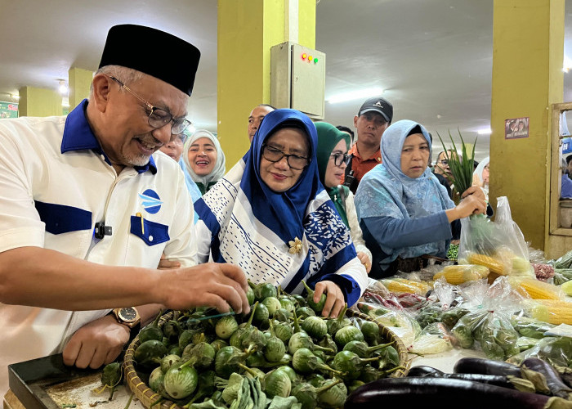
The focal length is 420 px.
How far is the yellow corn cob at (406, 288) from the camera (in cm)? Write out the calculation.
Edges: (382, 282), (430, 287)
Physical span ≈ 29.0 cm
Apparent span = √((430 - 382)² + (287 - 282)²) = 48 px
Distance = focal length × physical span / apparent span = 420 × 29.0 / 48 = 253.8 cm
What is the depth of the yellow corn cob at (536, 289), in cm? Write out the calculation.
Edges: (509, 280), (563, 298)
Physical span ≈ 31.5 cm
Apparent span = √((563 - 509)² + (298 - 280)²) = 57 px
Distance = focal length × physical span / apparent span = 420 × 31.5 / 57 = 232.1 cm
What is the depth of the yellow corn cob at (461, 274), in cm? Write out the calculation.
Edges: (433, 276), (489, 273)
Physical span ≈ 34.9 cm
Apparent span = √((489 - 433)² + (276 - 273)²) = 56 px
Distance = focal length × physical span / apparent span = 420 × 34.9 / 56 = 261.8 cm
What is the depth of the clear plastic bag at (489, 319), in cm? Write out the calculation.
Edges: (500, 278), (500, 360)
Physical span ≈ 33.9 cm
Apparent span = 360 - 278 = 82 px
Distance = focal length × physical span / apparent span = 420 × 33.9 / 82 = 173.6 cm
